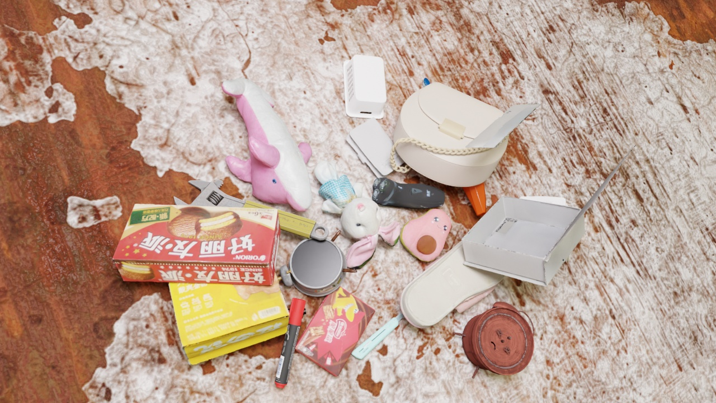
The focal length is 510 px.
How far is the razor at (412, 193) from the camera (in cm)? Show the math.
Opposite edges: (372, 189), (444, 201)
True size across the view ≈ 14.0 cm
Size in the image = √((444 - 372)² + (201 - 189)²) = 73 px
Depth = focal length · true size / size in the image = 510 · 14.0 / 73 = 97.8 cm
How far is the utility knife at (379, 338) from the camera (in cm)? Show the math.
Opposite edges: (355, 357), (402, 314)
True size across the view ≈ 11.5 cm
Size in the image = √((402 - 355)² + (357 - 314)²) = 64 px
Depth = focal length · true size / size in the image = 510 · 11.5 / 64 = 91.6 cm
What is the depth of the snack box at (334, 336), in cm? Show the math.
Opposite edges: (355, 296), (315, 363)
True size across the view ≈ 13.7 cm
Size in the image = √((355 - 315)² + (363 - 296)²) = 78 px
Depth = focal length · true size / size in the image = 510 · 13.7 / 78 = 89.6 cm
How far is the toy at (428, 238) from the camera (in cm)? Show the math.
Opposite edges: (409, 252), (447, 214)
True size across the view ≈ 10.4 cm
Size in the image = √((447 - 409)² + (252 - 214)²) = 54 px
Depth = focal length · true size / size in the image = 510 · 10.4 / 54 = 98.2 cm
